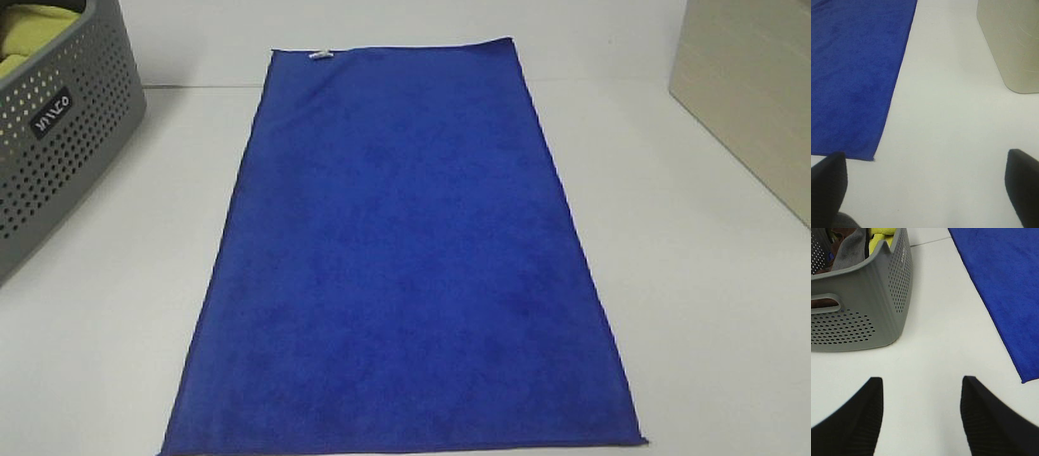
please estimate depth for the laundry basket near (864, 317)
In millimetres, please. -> 397 mm
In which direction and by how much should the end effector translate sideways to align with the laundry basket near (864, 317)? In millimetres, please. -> 91 mm to the left
